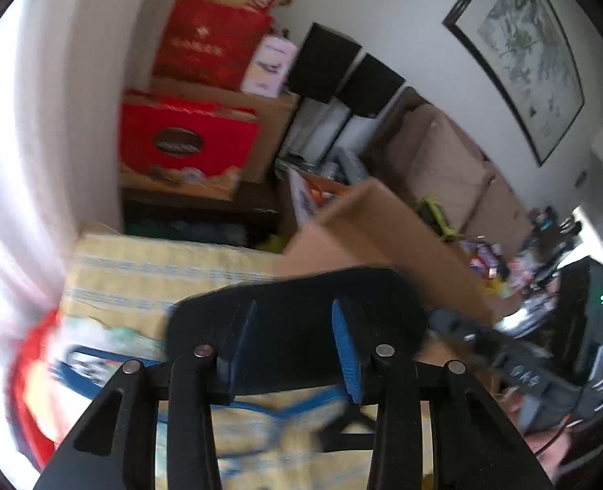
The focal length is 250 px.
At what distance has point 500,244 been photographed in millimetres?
1363

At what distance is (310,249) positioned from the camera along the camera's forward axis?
0.903 ft

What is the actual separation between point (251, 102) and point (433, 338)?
0.577m

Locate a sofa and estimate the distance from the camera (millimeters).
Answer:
(448, 168), 873 millimeters

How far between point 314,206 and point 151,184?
471 mm

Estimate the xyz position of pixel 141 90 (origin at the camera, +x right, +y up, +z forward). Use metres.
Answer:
(-0.343, 0.334, 0.372)

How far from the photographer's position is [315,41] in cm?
47.8

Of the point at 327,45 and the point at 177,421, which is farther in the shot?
the point at 327,45

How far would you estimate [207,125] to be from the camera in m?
0.432

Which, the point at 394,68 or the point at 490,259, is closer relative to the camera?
the point at 394,68

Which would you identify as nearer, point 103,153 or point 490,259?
point 103,153

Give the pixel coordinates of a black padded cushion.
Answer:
(296, 315)

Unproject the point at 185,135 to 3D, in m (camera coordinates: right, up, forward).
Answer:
(-0.238, 0.228, 0.434)

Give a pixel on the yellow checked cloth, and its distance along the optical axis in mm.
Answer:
[143, 270], 250 mm

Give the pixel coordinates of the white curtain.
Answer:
(36,144)

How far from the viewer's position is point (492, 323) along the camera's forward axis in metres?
0.352

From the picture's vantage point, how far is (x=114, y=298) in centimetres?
21.5

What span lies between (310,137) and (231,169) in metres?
0.588

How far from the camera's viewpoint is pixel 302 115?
925mm

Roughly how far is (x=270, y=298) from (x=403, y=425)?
128 millimetres

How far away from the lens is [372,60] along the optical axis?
0.640m
